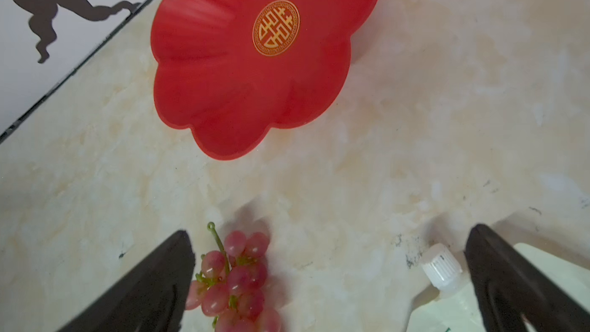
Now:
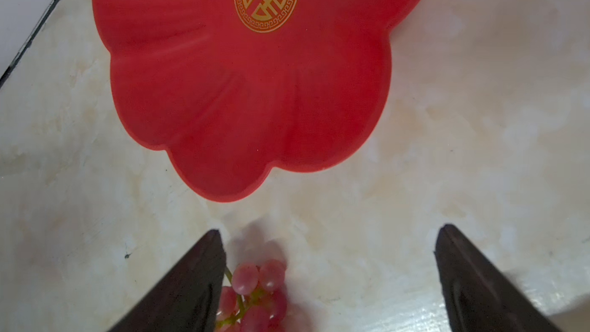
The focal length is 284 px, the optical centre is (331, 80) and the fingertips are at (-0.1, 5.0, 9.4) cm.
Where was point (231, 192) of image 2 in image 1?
[237, 151]
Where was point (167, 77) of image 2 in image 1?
[196, 84]
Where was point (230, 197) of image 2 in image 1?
[236, 154]
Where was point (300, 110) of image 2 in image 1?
[293, 97]
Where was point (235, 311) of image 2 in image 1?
[221, 272]
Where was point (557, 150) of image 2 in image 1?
[463, 122]
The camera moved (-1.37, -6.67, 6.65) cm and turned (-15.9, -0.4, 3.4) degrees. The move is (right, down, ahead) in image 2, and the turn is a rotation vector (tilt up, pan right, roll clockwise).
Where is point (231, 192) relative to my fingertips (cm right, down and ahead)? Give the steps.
Same point in image 1: (237, 151)
Lens distortion: small
With the camera's turn undone = (237, 151) rotated by (15.9, 0.4, -3.4) degrees = (244, 76)
Disparity in y = 76 - 192 = -116 px
Pixels from centre = 76 - 80 = -4 px
Depth = (focal length × move down - pixels from centre × move ahead) / disparity = (284 × (-6.67) - (-4) × 6.65) / (-116) = (-1894.28 - (-26.6)) / (-116) = -1867.68 / (-116) = 16.1 cm
Right of the camera ≈ -5.6 cm
Down from the camera ≈ 5.9 cm
From the fingertips = (right, down, depth) - fingertips = (-5.6, 5.9, 16.1) - (-0.1, 5.0, 9.4) = (-5.5, 0.9, 6.7) cm
Would the fingertips close on that exact spot? no
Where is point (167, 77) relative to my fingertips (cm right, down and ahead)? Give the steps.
Same point in image 1: (196, 84)
Lens distortion: small
With the camera's turn undone = (196, 84) rotated by (15.9, 0.4, -3.4) degrees = (192, 12)
Disparity in y = 12 - 77 = -65 px
Pixels from centre = 12 - 80 = -68 px
Depth = (focal length × move down - pixels from centre × move ahead) / disparity = (284 × (-6.67) - (-68) × 6.65) / (-65) = (-1894.28 - (-452.2)) / (-65) = -1442.08 / (-65) = 22.2 cm
Right of the camera = (x - centre x) × depth / focal length = (167 - 331) × 22.2 / 284 = -12.8 cm
Down from the camera = (y - centre y) × depth / focal length = (77 - 80) × 22.2 / 284 = -0.2 cm
From the fingertips = (right, down, depth) - fingertips = (-12.8, -0.2, 22.2) - (-0.1, 5.0, 9.4) = (-12.7, -5.2, 12.8) cm
Would the fingertips close on that exact spot? no
